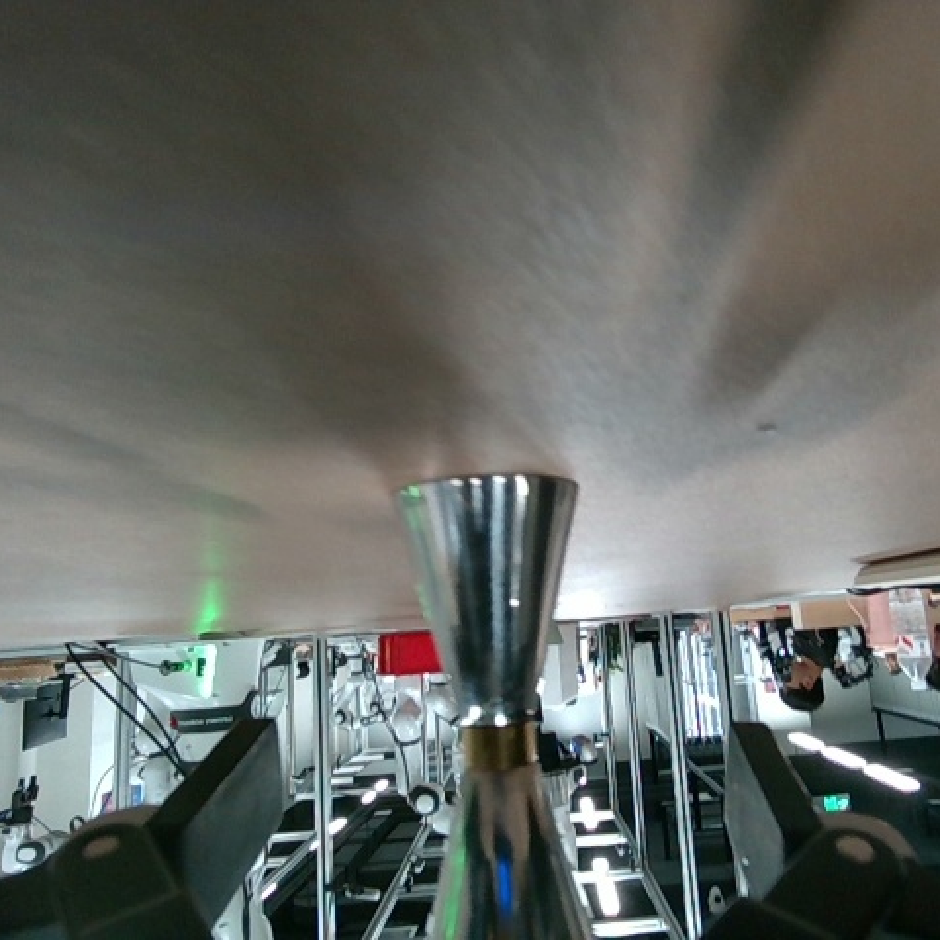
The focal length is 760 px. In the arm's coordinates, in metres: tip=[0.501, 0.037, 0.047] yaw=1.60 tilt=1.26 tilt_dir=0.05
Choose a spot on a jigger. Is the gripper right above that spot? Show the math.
Jigger: pixel (486, 533)
Going straight down, the gripper lands at: (483, 501)
Gap right in the image ~ 0.002 m
Gap up in the image ~ 0.026 m (measured parallel to the ground, though from here the point appears below the landing spot)
Image right, in the arm's axes = (cos(yaw), sin(yaw)) = (cos(1.60), sin(1.60)) = (-0.029, 1.000)
Image up, in the arm's axes = (-sin(yaw), cos(yaw)) = (-1.000, -0.029)
Move = gap right * image right + gap up * image up = 0.002 * (-0.029, 1.000) + 0.026 * (-1.000, -0.029) = (-0.026, 0.001) m
New position = tip + move = (0.501, 0.037) + (-0.026, 0.001) = (0.475, 0.038) m
Length of the move = sqrt((-0.026)**2 + 0.001**2) = 0.026 m
Lined up (within 0.02 m)? 0.026 >= 0.02, so no
